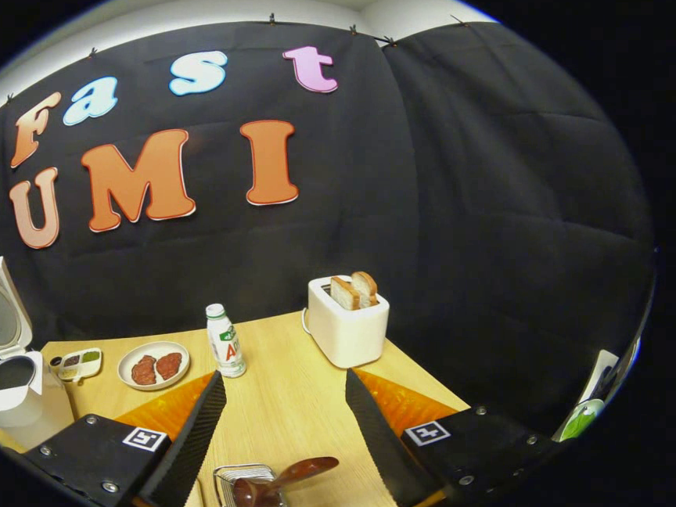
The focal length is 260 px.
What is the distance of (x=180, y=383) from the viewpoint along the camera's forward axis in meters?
0.387

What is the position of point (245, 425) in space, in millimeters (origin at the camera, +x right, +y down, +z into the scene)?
(-136, 333, 305)

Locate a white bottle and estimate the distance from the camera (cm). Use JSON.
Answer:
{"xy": [226, 351], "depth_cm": 40.4}

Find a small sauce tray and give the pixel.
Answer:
(78, 363)

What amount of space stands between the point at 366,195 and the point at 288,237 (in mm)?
320

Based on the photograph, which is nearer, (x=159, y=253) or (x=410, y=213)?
(x=159, y=253)

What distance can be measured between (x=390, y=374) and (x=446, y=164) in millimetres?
732

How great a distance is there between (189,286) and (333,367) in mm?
531

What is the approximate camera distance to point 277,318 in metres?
0.695

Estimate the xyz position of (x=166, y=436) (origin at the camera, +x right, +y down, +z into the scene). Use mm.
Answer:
(-57, 78, 50)

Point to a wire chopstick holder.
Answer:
(228,478)

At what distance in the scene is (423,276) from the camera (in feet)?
3.072

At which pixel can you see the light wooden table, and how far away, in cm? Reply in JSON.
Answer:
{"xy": [285, 415], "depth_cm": 33.8}

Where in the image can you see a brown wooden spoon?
(290, 474)

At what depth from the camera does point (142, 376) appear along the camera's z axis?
0.364m

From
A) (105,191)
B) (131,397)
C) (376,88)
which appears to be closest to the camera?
(131,397)

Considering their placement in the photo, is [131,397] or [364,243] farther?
[364,243]

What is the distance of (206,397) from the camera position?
0.095 m

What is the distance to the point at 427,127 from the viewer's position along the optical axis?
752mm

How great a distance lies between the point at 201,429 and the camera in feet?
0.243

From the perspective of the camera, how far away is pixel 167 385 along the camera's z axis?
14.22 inches

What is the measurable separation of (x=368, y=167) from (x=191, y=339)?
2.741ft
